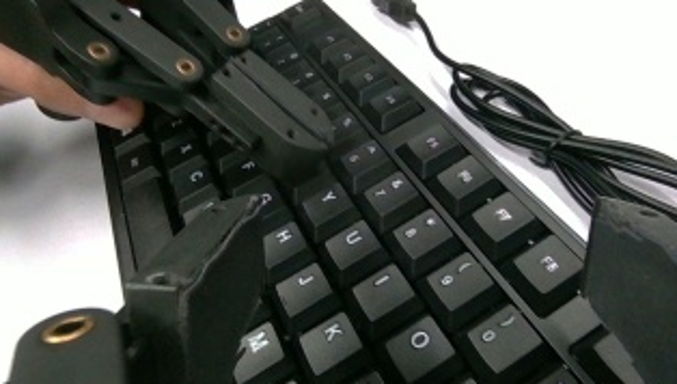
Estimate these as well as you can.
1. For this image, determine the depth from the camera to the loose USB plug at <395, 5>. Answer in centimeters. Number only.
24.4
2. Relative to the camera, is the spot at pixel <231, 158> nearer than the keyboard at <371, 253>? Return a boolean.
False
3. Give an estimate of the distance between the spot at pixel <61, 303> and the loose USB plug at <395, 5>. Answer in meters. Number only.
0.203
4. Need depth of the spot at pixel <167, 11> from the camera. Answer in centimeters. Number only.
16.7
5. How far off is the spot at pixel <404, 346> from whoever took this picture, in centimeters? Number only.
11.9
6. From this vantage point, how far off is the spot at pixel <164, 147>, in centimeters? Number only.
20.1
